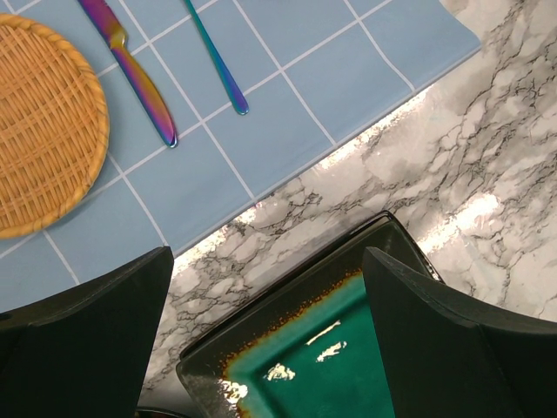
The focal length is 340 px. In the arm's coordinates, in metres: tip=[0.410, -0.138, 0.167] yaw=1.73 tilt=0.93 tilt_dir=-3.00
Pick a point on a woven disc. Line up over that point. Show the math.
Woven disc: at (53, 104)
Going straight down, the gripper lands at: (270, 244)
Gap right in the picture ≈ -0.178 m
Gap up in the picture ≈ 0.117 m
Picture right, in the arm's axes = (cos(yaw), sin(yaw)) = (cos(1.73), sin(1.73)) = (-0.159, 0.987)
Picture up, in the arm's axes = (-sin(yaw), cos(yaw)) = (-0.987, -0.159)
Move = gap right × picture right + gap up × picture up = -0.178 × (-0.159, 0.987) + 0.117 × (-0.987, -0.159) = (-0.087, -0.194) m
New position = tip + move = (0.410, -0.138) + (-0.087, -0.194) = (0.323, -0.332) m
Distance to move = √((-0.087)² + (-0.194)²) = 0.213 m
Lined up before the move (within 0.02 m)? 0.213 ≥ 0.02, so no
